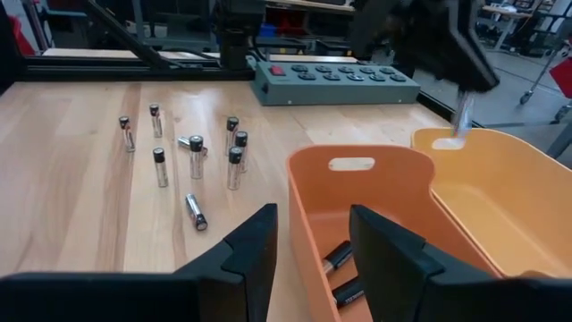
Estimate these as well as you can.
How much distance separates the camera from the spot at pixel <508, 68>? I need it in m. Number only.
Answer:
4.30
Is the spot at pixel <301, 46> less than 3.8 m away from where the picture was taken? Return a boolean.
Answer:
True
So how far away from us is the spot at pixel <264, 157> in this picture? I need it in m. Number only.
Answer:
0.37
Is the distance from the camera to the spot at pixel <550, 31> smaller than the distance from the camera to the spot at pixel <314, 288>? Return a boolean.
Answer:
False
